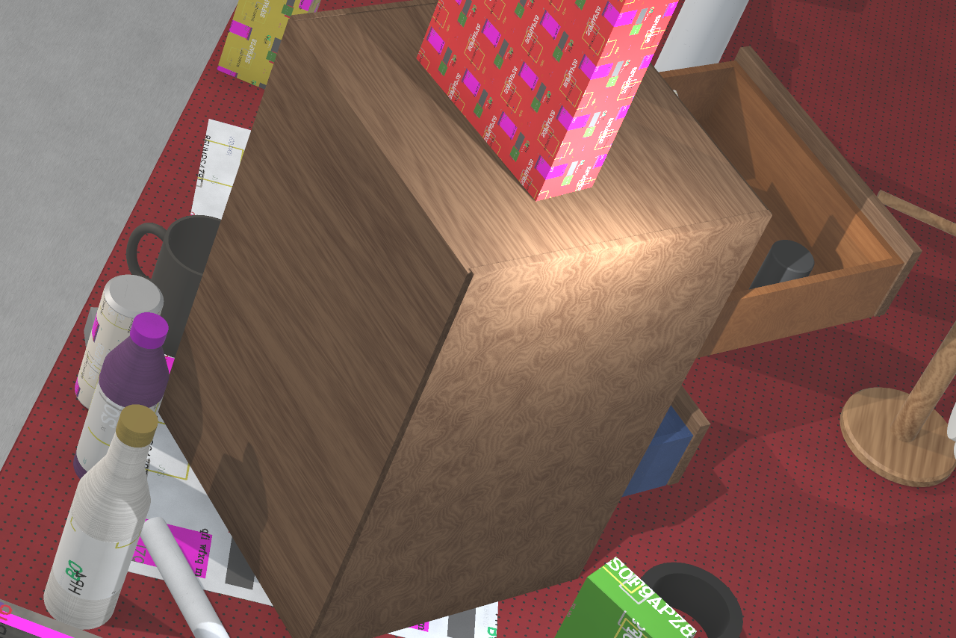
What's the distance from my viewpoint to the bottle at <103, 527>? 2.02 metres
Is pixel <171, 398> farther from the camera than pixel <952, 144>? no
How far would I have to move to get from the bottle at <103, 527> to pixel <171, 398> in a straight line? 0.28 metres
